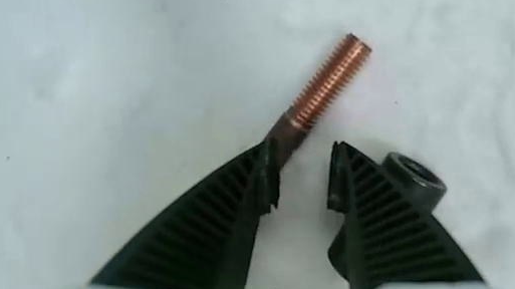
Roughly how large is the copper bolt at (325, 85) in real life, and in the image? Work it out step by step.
Real size ≈ 3.7 cm
Endpoints: (278, 146), (360, 41)
Apparent size = √((360 - 278)² + (146 - 41)²) = 133 px
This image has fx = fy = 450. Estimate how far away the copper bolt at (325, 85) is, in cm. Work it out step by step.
Distance = focal length · real size / apparent size = 450 · 3.7 / 133 = 12.5 cm
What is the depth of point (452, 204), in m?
0.113
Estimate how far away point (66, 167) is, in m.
0.168
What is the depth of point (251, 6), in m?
0.135
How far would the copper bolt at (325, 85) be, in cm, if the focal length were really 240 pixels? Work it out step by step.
Distance = focal length · real size / apparent size = 240 · 3.7 / 133 = 6.7 cm
